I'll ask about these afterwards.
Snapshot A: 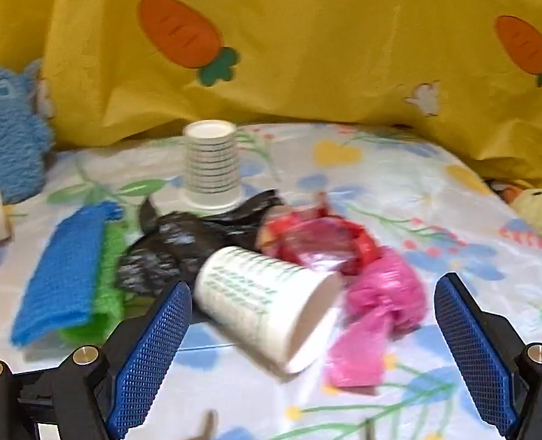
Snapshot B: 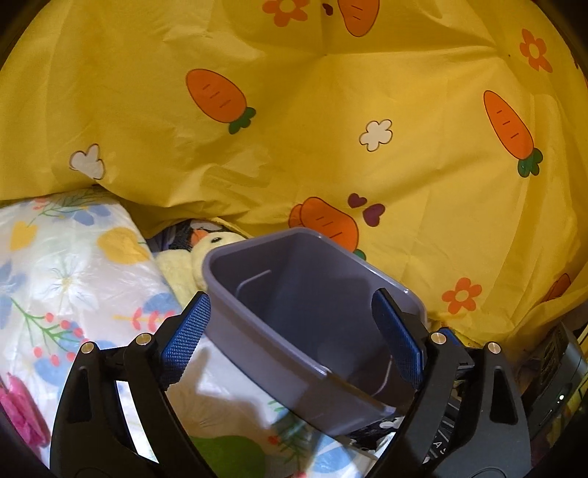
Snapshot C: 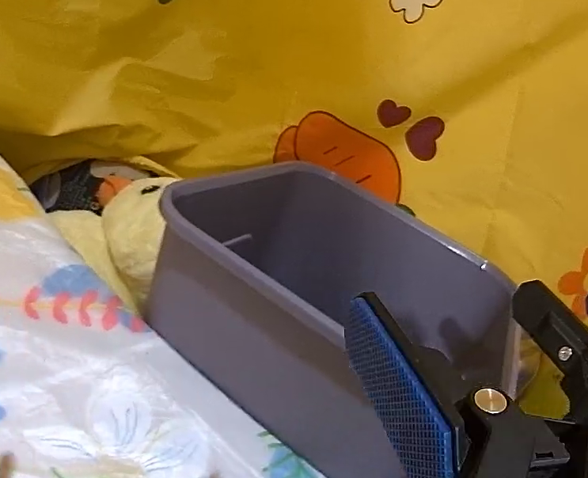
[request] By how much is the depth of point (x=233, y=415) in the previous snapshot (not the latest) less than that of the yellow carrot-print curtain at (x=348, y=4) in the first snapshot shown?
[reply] 233 millimeters
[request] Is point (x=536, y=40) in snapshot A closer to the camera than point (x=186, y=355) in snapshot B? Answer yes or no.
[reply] No
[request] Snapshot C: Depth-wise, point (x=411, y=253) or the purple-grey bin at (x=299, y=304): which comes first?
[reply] The purple-grey bin at (x=299, y=304)
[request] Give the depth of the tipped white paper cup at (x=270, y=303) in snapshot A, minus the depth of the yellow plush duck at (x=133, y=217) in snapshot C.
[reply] -210 millimeters
